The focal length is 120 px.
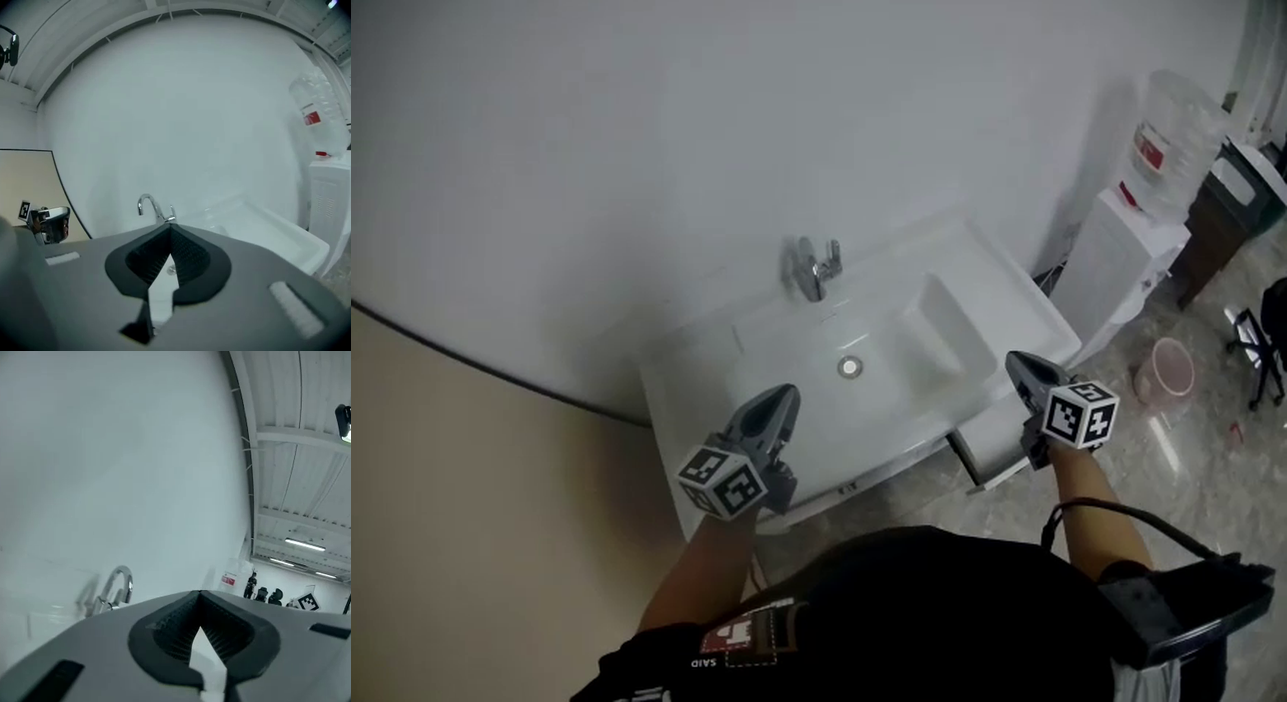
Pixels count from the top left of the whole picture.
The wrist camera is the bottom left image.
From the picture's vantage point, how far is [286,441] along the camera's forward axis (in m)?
0.92

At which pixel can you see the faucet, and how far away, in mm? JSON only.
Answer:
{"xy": [119, 587], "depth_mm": 492}

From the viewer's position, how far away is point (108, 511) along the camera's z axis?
425 mm

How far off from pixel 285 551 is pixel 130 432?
6.33 metres

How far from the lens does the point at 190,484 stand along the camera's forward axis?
733mm

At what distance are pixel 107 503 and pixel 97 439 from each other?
21.3 centimetres

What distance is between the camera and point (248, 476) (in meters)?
1.89

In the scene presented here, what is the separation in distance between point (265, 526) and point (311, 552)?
2.27m

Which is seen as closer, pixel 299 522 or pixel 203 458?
pixel 203 458

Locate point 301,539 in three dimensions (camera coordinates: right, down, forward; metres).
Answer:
(3.959, 0.410, 2.726)

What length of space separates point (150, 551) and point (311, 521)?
10.950 ft

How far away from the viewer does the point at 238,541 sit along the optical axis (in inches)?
88.86

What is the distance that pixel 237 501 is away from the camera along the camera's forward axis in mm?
1606

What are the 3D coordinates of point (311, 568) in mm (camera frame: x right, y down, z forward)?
(6499, 2083, 3679)

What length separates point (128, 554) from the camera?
520 millimetres

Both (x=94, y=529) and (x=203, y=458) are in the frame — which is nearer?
(x=94, y=529)

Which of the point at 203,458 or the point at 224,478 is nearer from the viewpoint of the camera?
the point at 203,458

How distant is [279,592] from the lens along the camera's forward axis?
1.53m
